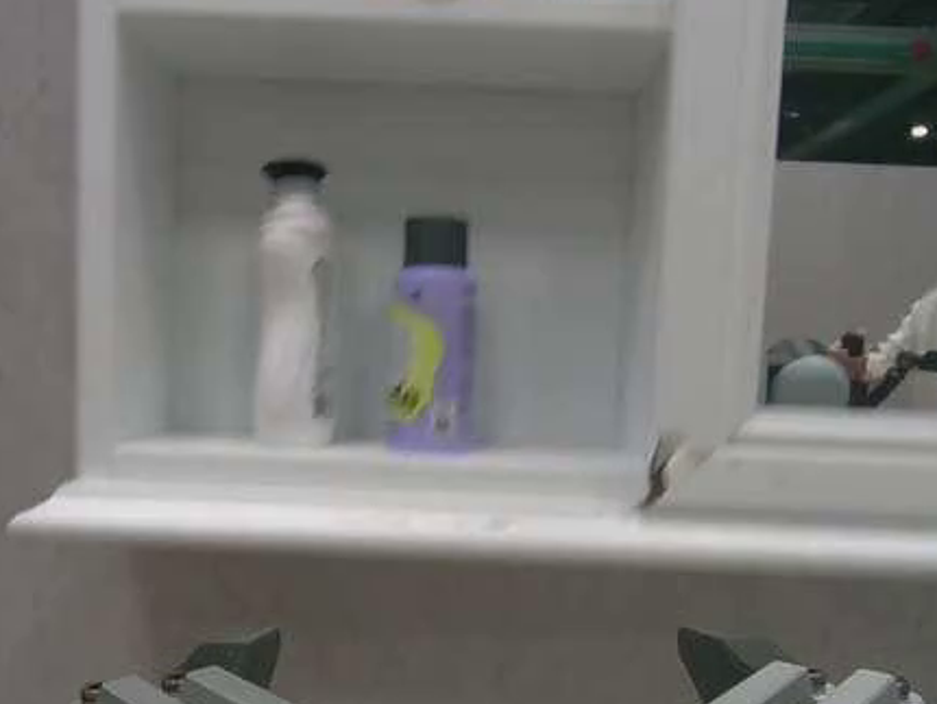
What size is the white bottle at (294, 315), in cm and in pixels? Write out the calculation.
Actual size ≈ 14.7 cm
Opposite edges: (294, 160), (294, 445)
Size in the image = 445 - 160 = 285 px
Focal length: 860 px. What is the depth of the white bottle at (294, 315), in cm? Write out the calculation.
Depth = focal length * actual size / size in the image = 860 * 14.7 / 285 = 44.4 cm
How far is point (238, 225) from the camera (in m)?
0.50
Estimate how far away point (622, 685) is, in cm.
52.4
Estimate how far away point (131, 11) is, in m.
0.40
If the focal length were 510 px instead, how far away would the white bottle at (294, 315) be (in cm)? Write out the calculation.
Depth = focal length * actual size / size in the image = 510 * 14.7 / 285 = 26.3 cm
